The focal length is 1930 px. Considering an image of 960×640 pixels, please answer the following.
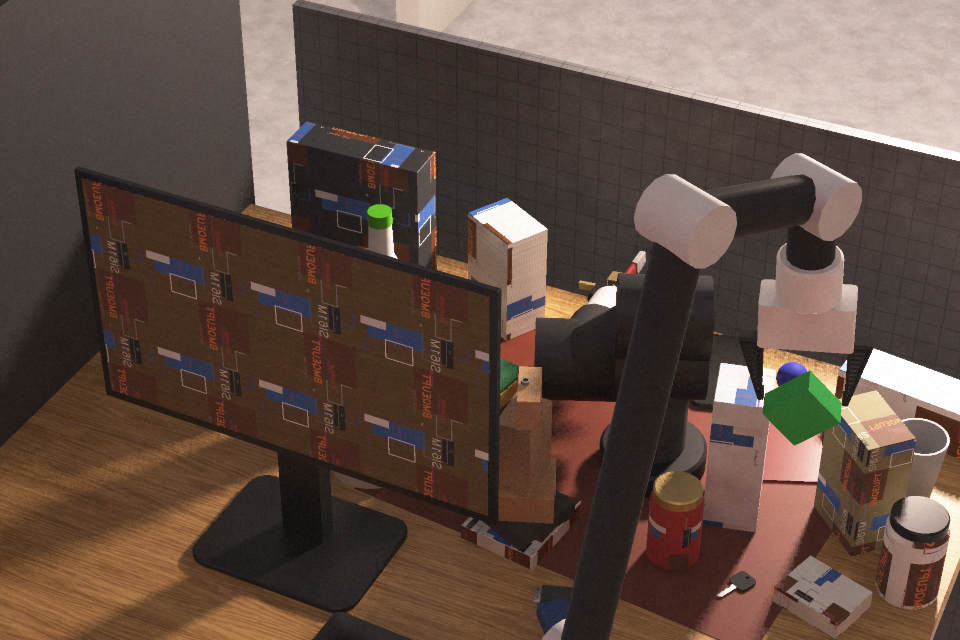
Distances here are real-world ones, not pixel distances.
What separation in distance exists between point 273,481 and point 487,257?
0.44 m

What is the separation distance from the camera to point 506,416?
2.22m

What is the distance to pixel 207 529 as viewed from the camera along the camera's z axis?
7.613 ft

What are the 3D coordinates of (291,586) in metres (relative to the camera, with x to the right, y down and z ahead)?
(-0.219, 0.310, 2.243)

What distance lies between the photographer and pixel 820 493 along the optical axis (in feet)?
7.69

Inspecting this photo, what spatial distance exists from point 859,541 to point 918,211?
21.74 inches

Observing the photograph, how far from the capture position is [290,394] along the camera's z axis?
2167 mm

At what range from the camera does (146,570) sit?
2.28 metres

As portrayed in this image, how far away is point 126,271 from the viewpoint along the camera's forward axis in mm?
2177

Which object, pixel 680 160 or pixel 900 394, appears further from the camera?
pixel 680 160

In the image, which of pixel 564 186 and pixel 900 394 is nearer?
pixel 900 394

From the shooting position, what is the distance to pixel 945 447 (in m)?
2.32

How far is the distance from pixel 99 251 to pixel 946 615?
152.0 cm

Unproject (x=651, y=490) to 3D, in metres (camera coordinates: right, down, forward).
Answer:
(0.211, 0.209, 2.369)

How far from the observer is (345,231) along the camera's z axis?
2.57m

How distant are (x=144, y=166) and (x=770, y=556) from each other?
3.219ft

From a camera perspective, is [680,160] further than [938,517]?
Yes
